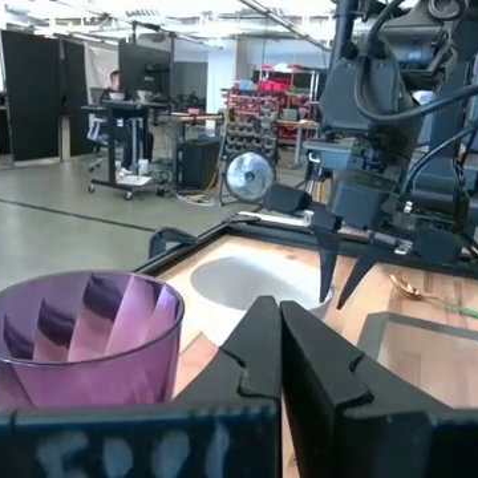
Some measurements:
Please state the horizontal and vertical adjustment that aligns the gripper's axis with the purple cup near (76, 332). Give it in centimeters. left by 11.1, then down by 8.2
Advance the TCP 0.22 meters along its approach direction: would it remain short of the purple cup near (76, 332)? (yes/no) no
